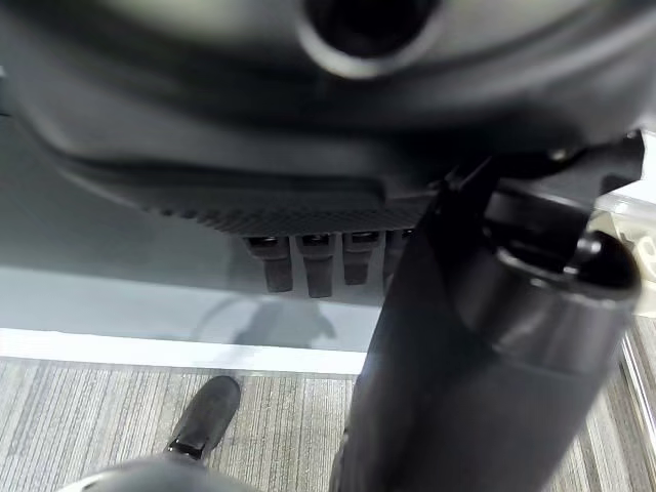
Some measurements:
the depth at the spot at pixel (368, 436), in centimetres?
About 7.6 centimetres
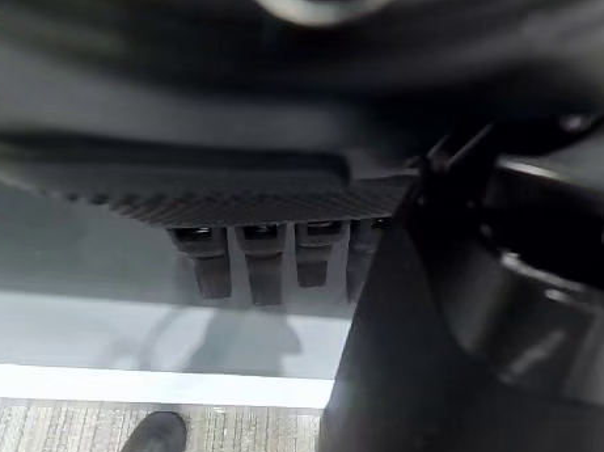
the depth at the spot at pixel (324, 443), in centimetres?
About 8.0 centimetres
